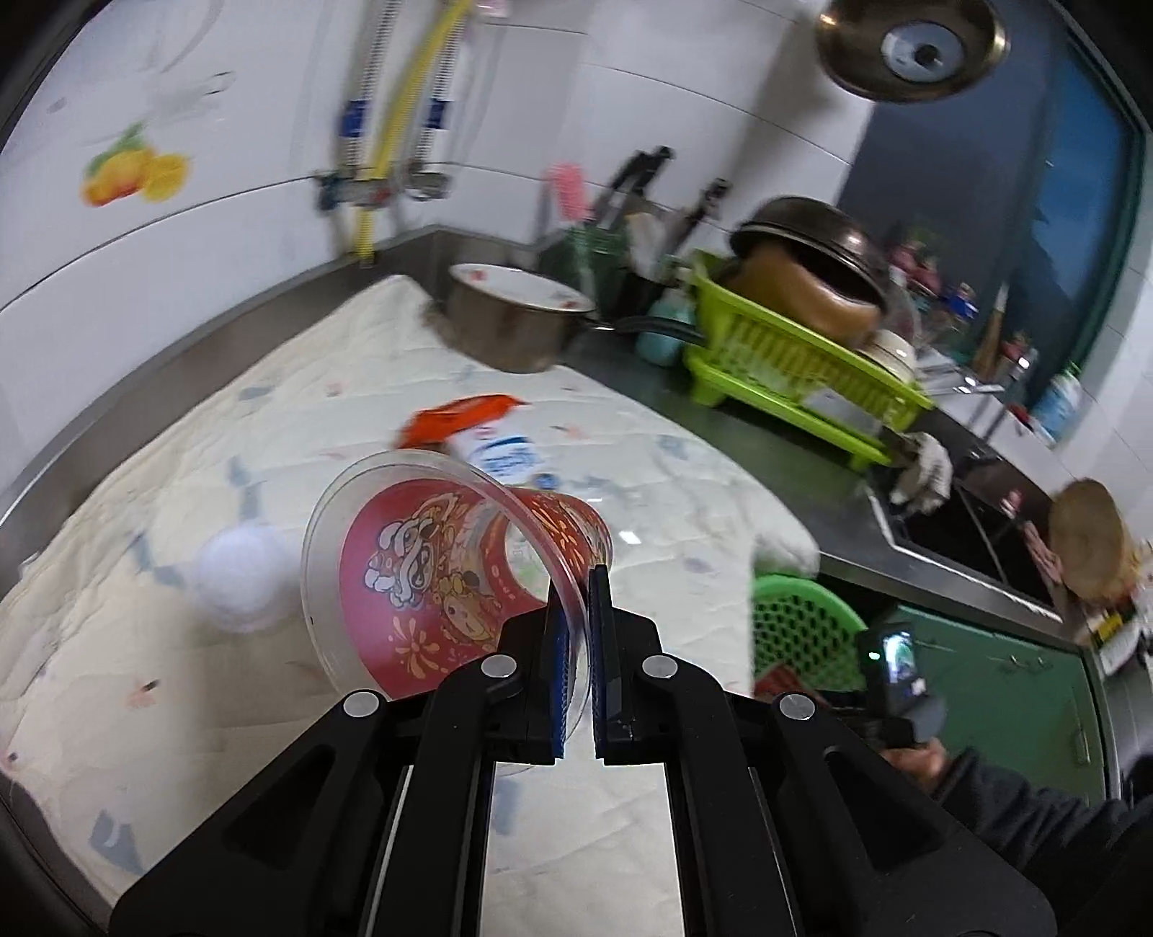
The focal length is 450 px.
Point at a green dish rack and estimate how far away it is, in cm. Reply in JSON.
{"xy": [793, 361], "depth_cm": 55.8}
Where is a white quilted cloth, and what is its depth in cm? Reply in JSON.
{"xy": [215, 447], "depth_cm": 29.6}
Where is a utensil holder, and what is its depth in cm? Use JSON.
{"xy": [599, 253], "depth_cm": 64.4}
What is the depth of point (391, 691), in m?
0.144
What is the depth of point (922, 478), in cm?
52.7
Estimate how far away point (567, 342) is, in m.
0.552
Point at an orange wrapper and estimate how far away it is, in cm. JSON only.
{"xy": [453, 422], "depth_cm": 35.8}
